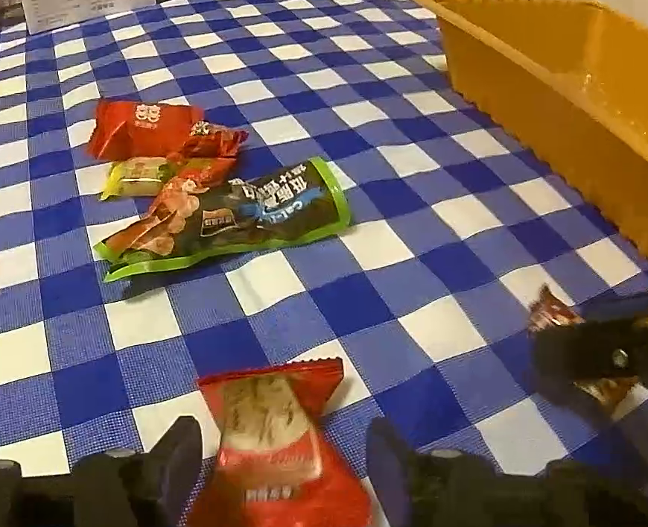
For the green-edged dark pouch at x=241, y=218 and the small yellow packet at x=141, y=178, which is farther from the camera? The small yellow packet is the farther one.
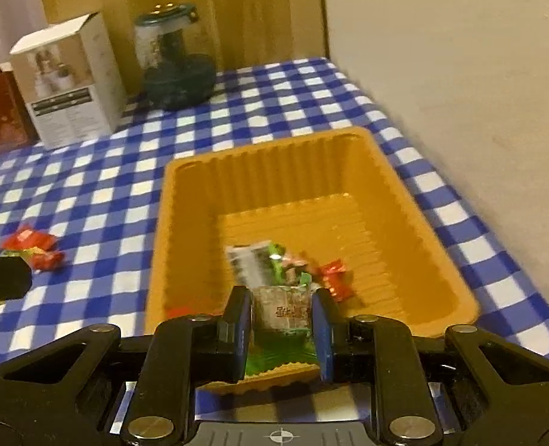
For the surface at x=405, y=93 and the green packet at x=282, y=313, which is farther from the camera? The surface at x=405, y=93 is the farther one.
